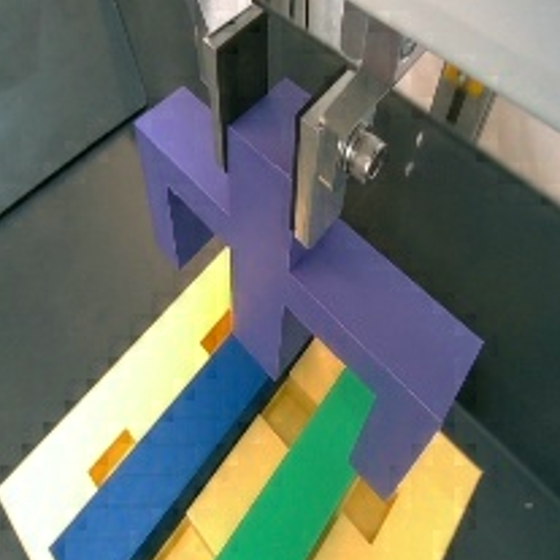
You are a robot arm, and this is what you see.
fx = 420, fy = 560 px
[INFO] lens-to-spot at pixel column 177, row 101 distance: 19.7cm.
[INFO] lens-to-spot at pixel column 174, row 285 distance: 40.7cm.
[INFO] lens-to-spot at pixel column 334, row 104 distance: 11.1cm.
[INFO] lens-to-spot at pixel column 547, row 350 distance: 31.1cm.
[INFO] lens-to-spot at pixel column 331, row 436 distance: 27.1cm.
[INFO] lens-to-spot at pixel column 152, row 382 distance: 30.5cm.
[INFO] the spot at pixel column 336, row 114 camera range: 10.9cm.
